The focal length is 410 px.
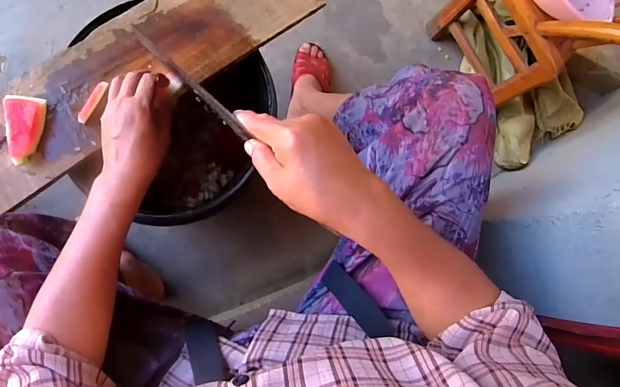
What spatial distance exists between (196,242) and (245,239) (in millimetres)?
103

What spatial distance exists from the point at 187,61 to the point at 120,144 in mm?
153

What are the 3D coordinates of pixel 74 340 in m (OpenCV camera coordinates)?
(-0.205, 0.146, 0.314)

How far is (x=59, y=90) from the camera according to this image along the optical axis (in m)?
0.422

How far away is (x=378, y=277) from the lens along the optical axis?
47.8 cm

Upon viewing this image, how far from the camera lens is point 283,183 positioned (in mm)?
328

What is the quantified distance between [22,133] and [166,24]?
23.1 cm

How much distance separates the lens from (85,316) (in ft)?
1.066

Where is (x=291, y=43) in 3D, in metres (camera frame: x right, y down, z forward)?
(-0.035, -0.358, 0.932)

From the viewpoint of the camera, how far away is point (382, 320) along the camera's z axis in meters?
0.449

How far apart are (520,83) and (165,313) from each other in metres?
0.857

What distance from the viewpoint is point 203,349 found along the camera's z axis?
38.8 centimetres

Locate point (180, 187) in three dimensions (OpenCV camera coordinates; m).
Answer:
(-0.229, -0.009, 0.701)

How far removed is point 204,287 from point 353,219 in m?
0.613

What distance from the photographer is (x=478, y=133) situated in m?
0.455

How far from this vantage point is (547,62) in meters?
0.735

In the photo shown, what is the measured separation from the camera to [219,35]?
481mm
